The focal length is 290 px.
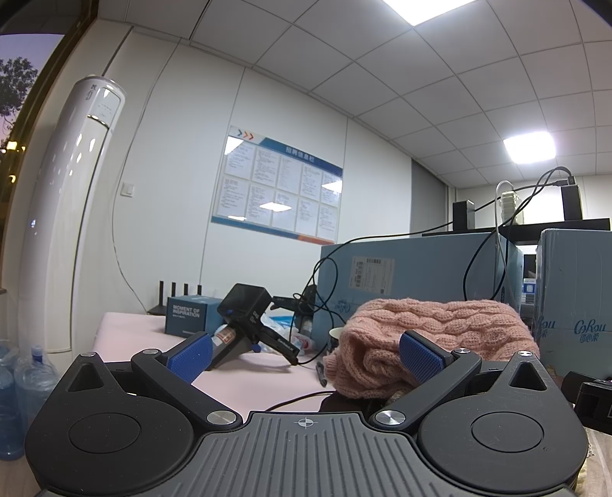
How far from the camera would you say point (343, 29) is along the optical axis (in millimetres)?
1699

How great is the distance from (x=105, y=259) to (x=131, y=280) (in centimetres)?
24.9

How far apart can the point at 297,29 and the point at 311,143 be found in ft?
3.652

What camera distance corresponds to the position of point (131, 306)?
175.4 cm

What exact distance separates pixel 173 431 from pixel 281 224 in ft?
7.863

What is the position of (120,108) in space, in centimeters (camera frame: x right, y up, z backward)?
(-100.8, 78.4, -120.0)

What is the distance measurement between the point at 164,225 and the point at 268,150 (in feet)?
3.552

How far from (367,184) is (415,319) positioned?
2.804 m

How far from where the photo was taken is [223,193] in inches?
85.47

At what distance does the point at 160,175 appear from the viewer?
189.0 cm

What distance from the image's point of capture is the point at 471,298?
39.7 cm

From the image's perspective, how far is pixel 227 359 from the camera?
1.685 feet

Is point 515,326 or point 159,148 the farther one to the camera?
point 159,148

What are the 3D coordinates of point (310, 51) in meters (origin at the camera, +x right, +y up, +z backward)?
(0.031, 1.645, -1.999)

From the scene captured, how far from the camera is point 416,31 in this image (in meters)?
1.533

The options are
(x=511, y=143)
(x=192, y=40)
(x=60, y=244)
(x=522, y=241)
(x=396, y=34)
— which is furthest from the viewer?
(x=511, y=143)

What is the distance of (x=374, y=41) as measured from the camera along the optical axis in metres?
1.760

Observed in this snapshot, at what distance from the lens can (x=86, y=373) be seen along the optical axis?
0.070 metres

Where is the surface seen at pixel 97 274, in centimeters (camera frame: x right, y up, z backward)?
(-144.7, -16.3, -161.7)

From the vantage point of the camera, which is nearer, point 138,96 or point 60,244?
point 60,244

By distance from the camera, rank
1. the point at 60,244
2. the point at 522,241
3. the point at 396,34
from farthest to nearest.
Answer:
the point at 396,34 → the point at 60,244 → the point at 522,241

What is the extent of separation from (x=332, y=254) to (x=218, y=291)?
62.11 inches

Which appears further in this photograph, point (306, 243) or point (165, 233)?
point (306, 243)
